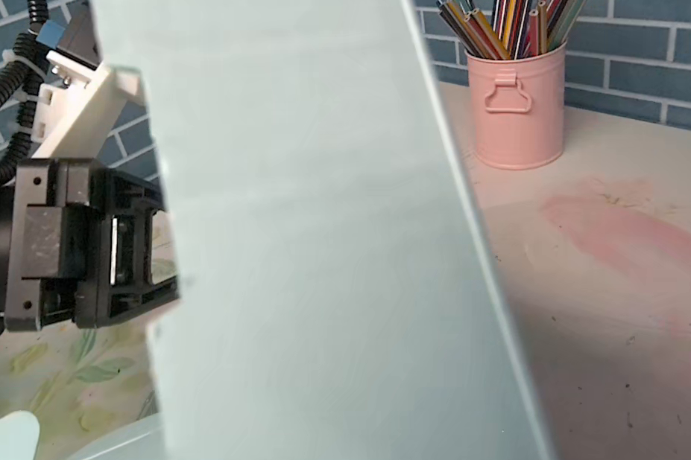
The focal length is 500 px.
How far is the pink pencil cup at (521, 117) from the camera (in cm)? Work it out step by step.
Real size: about 11.2 cm
Opposite edges: (516, 60), (526, 168)
Size in pixels = sqrt((526 - 516)^2 + (168 - 60)^2) = 108 px
Distance = focal length * real size / size in pixels = 500 * 11.2 / 108 = 51.9 cm
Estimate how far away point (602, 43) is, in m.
0.598
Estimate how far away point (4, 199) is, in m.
0.230
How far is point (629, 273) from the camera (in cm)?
39.7
